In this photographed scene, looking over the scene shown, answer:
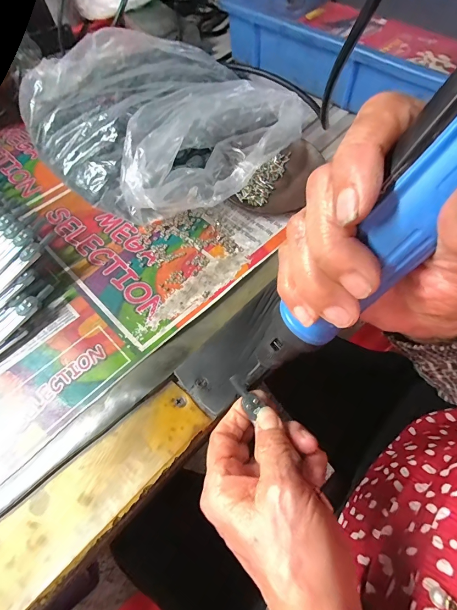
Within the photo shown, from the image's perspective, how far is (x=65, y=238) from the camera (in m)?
0.34

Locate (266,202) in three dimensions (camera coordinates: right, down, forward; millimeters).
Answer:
(39, -105, 343)

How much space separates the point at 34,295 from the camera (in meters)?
0.28

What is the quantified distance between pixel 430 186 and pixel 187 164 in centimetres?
31.0

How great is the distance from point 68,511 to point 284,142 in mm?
367

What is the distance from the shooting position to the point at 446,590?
192 millimetres

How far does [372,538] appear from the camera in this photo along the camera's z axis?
26.4cm

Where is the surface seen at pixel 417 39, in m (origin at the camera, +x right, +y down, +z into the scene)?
(0.301, -0.422, 0.531)

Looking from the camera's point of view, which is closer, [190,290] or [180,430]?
[180,430]

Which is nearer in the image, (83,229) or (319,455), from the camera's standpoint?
(319,455)

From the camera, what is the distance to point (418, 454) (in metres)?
0.30

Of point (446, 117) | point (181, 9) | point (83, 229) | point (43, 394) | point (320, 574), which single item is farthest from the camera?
point (181, 9)

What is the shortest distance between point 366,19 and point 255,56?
34.7cm

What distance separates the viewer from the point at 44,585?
0.648 ft

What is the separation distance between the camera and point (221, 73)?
41.1 cm

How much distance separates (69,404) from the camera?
25.1cm

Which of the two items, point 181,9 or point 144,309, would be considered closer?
point 144,309

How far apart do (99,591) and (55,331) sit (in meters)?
0.71

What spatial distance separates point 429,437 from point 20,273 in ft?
1.32

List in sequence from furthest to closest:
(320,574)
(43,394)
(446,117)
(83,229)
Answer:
(83,229) → (43,394) → (320,574) → (446,117)

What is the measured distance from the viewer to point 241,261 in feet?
1.04

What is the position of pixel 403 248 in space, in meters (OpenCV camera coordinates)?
(0.064, -0.021, 0.122)

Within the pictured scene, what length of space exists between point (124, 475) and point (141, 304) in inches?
5.33
